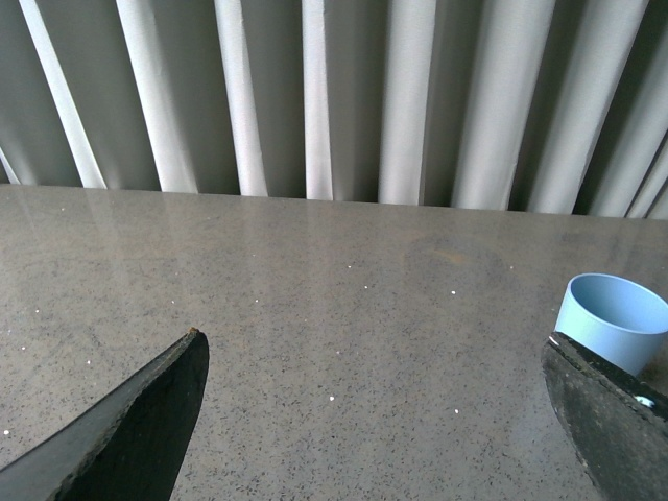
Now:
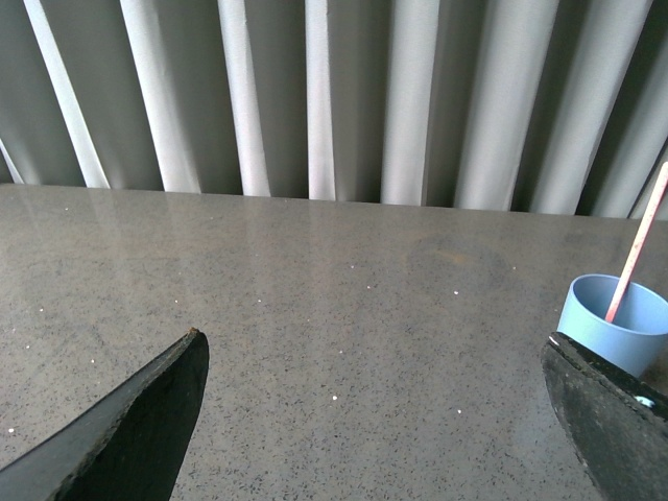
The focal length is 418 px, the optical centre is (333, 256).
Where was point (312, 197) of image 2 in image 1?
[309, 197]
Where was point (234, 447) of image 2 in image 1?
[230, 448]
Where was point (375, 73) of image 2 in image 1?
[372, 73]
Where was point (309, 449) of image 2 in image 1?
[306, 450]
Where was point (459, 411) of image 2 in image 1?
[456, 411]
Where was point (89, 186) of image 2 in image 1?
[85, 186]
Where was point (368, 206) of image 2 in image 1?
[366, 205]
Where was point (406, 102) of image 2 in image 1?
[403, 102]
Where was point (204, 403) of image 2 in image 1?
[203, 403]
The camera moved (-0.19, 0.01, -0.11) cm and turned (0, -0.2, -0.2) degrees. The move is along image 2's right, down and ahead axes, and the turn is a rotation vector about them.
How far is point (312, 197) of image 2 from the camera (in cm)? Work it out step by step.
Same point in image 1: (309, 197)
Lens distortion: small
Corrected for the turn = (309, 197) rotated by (0, 0.2, 0.2) degrees = (311, 197)
Parallax in x = 311 - 312 = -1 px, too small to triangulate
Estimated depth ~ 76.2 cm
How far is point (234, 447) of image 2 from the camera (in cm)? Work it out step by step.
Same point in image 1: (230, 448)
Lens distortion: small
Corrected for the turn = (230, 448) rotated by (0, 0.2, 0.2) degrees = (231, 447)
Parallax in x = 231 - 234 = -3 px, too small to triangulate
Estimated depth ~ 33.9 cm
